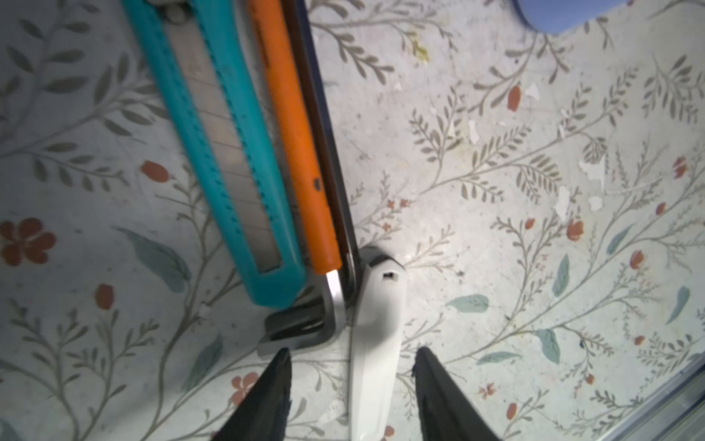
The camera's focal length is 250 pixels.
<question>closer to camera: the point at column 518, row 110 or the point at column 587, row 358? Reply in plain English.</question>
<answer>Between the point at column 518, row 110 and the point at column 587, row 358, the one closer to the camera is the point at column 518, row 110.</answer>
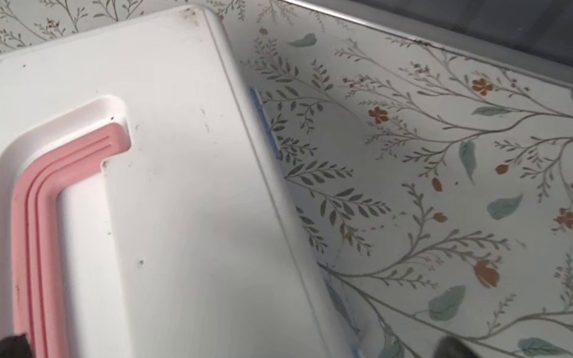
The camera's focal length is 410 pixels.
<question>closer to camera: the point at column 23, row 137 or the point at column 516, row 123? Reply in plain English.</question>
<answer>Between the point at column 23, row 137 and the point at column 516, row 123, the one closer to the camera is the point at column 23, row 137.</answer>
